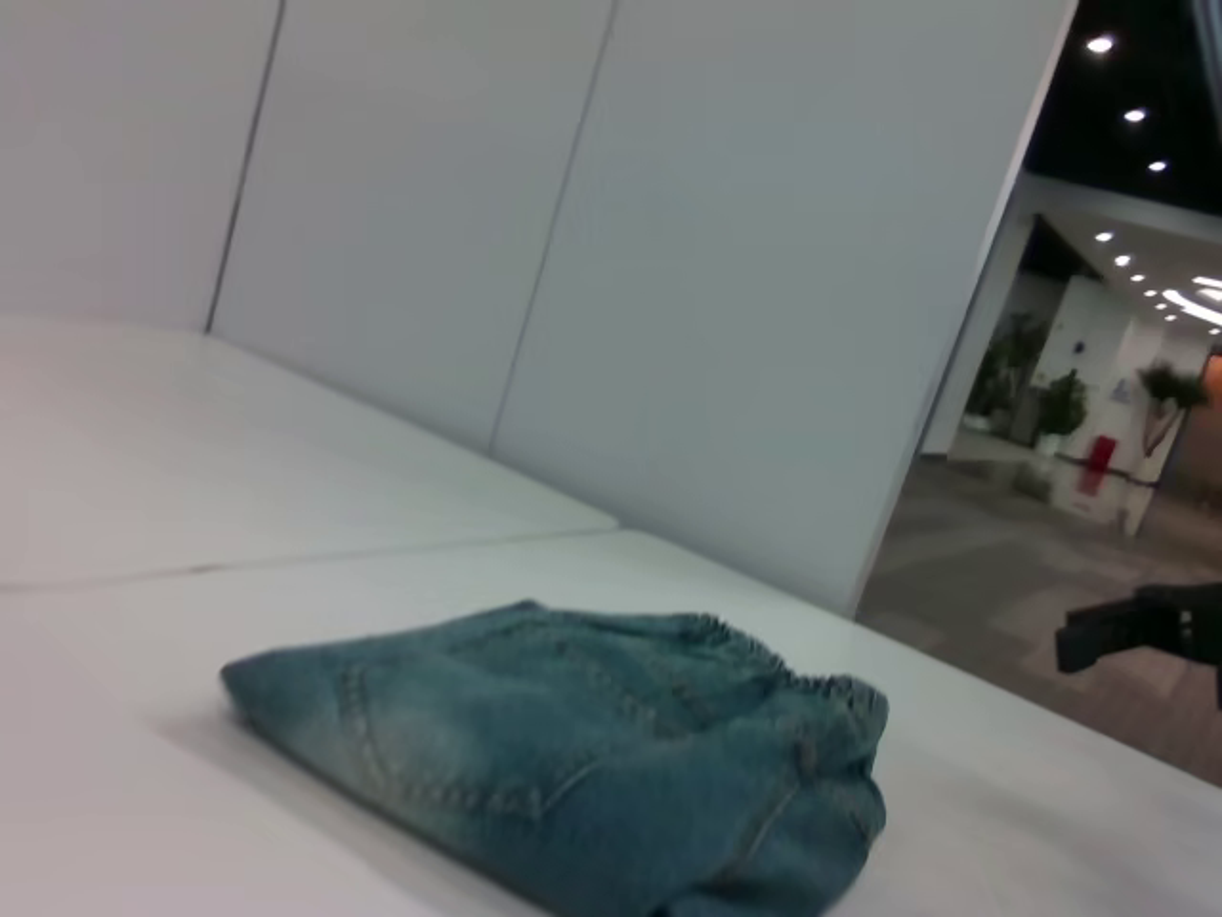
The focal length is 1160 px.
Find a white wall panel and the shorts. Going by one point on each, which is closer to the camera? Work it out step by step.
White wall panel: pixel (764, 251), depth ≈ 101.5 cm
Shorts: pixel (575, 755), depth ≈ 43.7 cm
Comparison: 43.7 < 101.5
Closer: shorts
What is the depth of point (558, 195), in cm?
111.7
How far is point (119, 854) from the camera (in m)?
0.369
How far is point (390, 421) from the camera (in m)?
1.188
